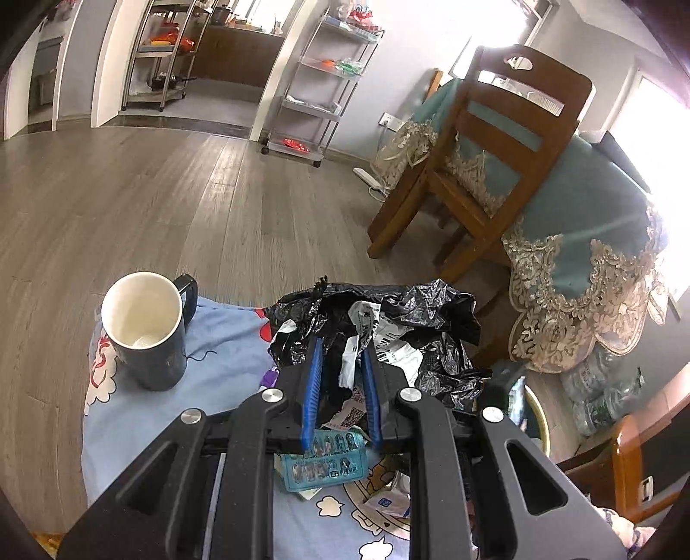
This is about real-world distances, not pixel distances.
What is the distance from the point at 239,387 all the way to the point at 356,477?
6.68 inches

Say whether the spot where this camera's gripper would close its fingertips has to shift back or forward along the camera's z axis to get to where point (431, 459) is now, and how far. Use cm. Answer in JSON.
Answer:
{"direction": "back", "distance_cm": 8.1}

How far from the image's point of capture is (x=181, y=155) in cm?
98.1

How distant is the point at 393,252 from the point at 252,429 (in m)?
1.082

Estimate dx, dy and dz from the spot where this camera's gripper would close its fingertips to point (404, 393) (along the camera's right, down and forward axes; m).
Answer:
(0.020, 0.000, -0.054)

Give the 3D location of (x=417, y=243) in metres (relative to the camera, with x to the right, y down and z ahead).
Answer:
(0.368, -0.189, 1.251)

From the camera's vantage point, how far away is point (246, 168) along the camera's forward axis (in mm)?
1100

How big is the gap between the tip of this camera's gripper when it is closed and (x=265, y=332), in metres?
0.230

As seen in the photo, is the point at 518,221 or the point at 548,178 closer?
the point at 548,178

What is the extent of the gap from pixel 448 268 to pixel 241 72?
10.253 feet

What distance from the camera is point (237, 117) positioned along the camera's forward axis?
1.564 metres

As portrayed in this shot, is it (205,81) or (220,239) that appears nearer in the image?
(220,239)

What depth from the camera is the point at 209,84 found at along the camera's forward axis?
213.3cm

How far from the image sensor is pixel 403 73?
119.6 centimetres

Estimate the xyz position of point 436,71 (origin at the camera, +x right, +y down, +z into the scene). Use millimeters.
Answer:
(587, -1307, 1175)

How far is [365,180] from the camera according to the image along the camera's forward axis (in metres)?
1.527

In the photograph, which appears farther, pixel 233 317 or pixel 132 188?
pixel 132 188

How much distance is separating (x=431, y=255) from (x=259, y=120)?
1.212 metres

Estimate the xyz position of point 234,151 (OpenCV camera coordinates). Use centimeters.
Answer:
(-55.4, -68.0, 117.7)

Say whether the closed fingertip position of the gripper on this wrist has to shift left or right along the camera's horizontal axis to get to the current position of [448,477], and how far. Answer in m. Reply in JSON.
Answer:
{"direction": "right", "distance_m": 0.024}

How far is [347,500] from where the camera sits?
233 mm

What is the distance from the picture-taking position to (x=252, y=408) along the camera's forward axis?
0.069 meters

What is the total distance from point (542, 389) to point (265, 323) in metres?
1.272

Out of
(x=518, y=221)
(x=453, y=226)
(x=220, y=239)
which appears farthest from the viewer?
(x=453, y=226)

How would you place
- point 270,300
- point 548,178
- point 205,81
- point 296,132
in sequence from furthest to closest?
point 205,81 → point 296,132 → point 270,300 → point 548,178

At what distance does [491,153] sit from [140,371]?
0.796m

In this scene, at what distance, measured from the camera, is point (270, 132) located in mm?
1311
